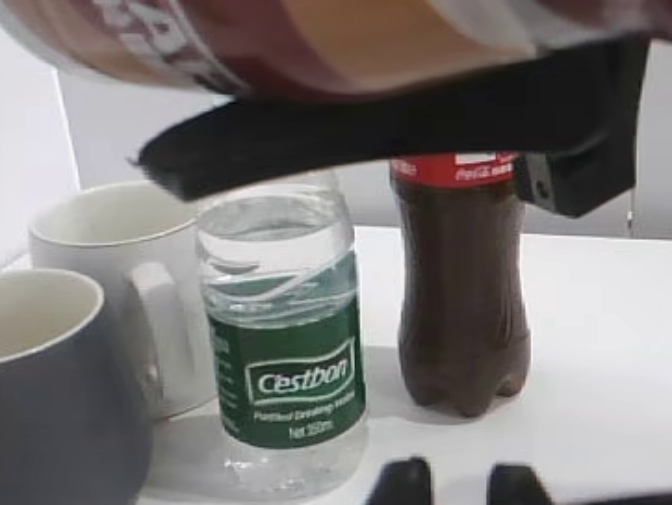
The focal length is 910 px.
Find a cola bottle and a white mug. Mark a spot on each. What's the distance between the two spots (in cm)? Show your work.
Cola bottle: at (461, 286), depth ≈ 39.6 cm
White mug: at (121, 279), depth ≈ 38.7 cm
Offset across the image ≈ 14.4 cm
Depth offset = 39.6 − 38.7 = 0.9 cm
Straight-line distance = √(offset across the image² + depth offset²) = √(14.4² + 0.9²) = 14.4 cm
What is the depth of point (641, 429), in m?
0.404
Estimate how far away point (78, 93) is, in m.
0.654
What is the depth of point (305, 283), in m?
0.337
